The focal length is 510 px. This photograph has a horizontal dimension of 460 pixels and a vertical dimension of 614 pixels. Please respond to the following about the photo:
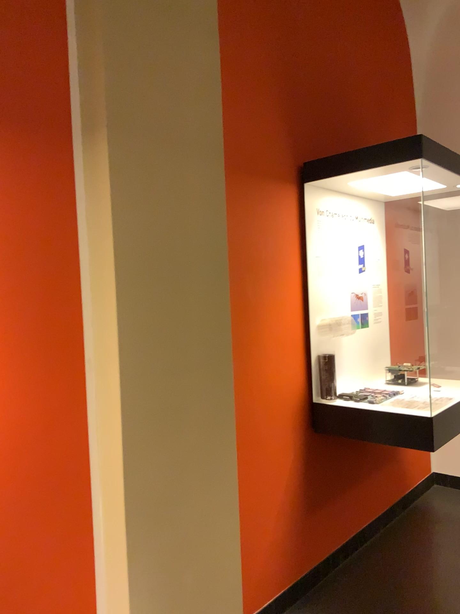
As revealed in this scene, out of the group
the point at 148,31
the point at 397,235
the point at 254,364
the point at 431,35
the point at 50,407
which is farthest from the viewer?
the point at 431,35

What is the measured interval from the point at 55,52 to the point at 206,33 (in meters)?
0.61

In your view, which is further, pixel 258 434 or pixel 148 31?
pixel 258 434

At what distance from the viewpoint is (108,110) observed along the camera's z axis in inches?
61.5

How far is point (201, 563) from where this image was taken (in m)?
1.79

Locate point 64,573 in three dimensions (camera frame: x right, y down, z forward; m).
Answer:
(-0.49, 0.81, 1.53)

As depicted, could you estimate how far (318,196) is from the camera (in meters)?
2.60

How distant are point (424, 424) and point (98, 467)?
137 centimetres

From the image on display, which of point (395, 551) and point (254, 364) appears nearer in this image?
point (254, 364)

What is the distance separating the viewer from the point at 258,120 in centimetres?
229

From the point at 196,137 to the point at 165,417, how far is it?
0.98m

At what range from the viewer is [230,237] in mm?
2123

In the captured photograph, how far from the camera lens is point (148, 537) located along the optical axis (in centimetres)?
163

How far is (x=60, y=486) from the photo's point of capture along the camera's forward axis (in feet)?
4.99

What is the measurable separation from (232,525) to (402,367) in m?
1.46

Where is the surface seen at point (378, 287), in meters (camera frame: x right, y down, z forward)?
(0.91, -0.08, 3.11)

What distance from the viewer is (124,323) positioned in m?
1.56

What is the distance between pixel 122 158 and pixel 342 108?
1731mm

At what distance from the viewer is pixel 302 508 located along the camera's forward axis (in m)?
2.46

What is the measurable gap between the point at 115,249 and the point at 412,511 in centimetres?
270

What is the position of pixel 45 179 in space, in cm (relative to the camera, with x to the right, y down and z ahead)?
(-54, -36, 151)

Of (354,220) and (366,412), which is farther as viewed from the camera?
(354,220)

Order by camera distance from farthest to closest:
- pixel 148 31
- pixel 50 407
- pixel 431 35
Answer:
1. pixel 431 35
2. pixel 148 31
3. pixel 50 407
